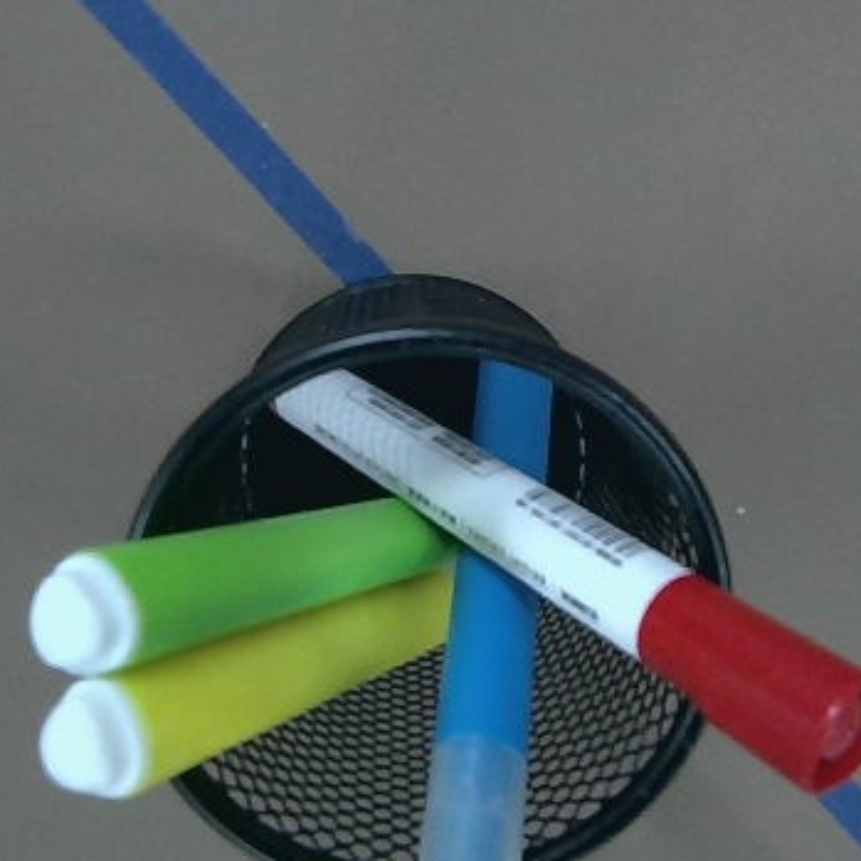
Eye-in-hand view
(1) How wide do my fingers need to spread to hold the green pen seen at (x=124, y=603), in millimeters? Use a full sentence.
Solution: The physical width of the green pen seen at (x=124, y=603) comes out to 14 mm.
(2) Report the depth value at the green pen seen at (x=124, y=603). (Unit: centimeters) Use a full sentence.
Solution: The green pen seen at (x=124, y=603) lies at roughly 13.8 cm from the camera.
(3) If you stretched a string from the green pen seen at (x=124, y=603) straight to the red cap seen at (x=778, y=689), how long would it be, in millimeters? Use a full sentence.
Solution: The distance of the green pen seen at (x=124, y=603) from the red cap seen at (x=778, y=689) is about 80 mm.
